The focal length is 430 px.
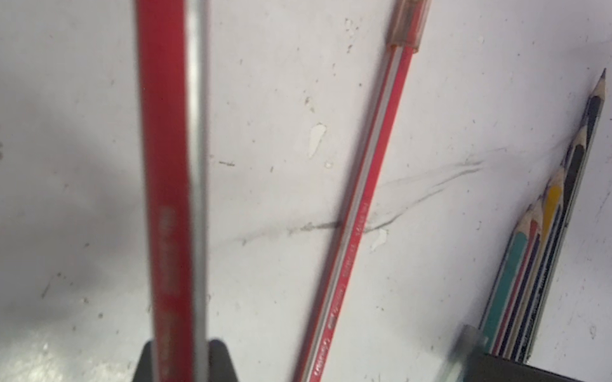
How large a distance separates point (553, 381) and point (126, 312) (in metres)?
0.185

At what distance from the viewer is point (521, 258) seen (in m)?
0.269

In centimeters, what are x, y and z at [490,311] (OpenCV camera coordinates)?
(8.9, 5.5, 26.6)

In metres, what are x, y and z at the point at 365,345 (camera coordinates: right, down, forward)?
(0.020, 0.057, 0.196)

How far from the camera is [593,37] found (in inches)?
11.99

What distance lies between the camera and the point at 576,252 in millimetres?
350

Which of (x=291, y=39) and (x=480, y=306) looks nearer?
(x=291, y=39)

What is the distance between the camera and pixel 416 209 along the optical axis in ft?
0.666

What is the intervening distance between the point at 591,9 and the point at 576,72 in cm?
3.6

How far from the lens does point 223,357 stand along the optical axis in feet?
0.298

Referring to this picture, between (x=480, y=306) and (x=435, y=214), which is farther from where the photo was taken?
(x=480, y=306)

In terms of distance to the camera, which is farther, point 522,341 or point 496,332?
point 522,341

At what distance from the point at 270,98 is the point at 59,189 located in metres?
0.067

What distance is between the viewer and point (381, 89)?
17.0 cm

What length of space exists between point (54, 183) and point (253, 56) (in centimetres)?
6.6

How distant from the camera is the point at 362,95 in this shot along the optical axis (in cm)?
16.3

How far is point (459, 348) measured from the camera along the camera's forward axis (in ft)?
0.831

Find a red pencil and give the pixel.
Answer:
(160, 25)
